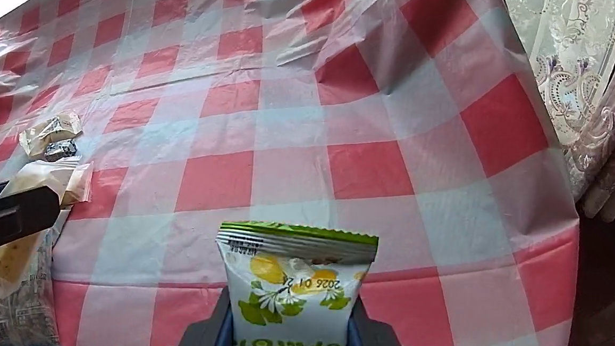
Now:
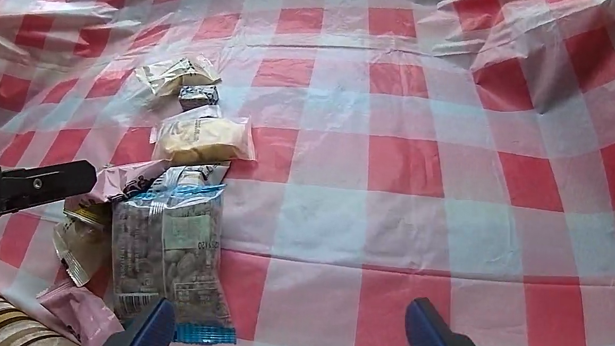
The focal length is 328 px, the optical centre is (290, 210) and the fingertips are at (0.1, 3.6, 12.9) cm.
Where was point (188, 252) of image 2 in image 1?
[24, 284]
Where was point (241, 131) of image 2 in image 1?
[78, 177]
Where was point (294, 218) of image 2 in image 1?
[111, 248]
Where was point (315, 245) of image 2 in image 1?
[124, 269]
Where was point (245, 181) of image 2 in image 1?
[80, 220]
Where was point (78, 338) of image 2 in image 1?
out of view
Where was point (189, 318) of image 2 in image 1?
[30, 339]
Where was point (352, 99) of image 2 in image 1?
[181, 127]
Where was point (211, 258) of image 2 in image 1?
[38, 287]
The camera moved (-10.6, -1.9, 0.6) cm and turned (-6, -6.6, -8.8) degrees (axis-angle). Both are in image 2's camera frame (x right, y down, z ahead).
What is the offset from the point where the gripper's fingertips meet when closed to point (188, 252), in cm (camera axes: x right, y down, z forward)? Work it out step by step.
Same point in image 1: (24, 284)
Lens distortion: too large to triangulate
Estimated depth: about 18.1 cm
Right of the camera: about -5.9 cm
Down from the camera: about 2.4 cm
From the fingertips = (right, down, depth) - fingertips = (-5.9, 2.4, 18.1) - (0.1, 3.6, 12.9) = (-6.0, -1.2, 5.2) cm
Would the fingertips close on that exact spot? no
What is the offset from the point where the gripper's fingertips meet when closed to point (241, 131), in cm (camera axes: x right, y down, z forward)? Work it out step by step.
Same point in image 1: (78, 177)
Lens distortion: too large to triangulate
Estimated depth: about 24.5 cm
Right of the camera: about -3.8 cm
Down from the camera: about -6.1 cm
From the fingertips = (right, down, depth) - fingertips = (-3.8, -6.1, 24.5) - (0.1, 3.6, 12.9) = (-3.9, -9.7, 11.6) cm
Would the fingertips close on that exact spot? no
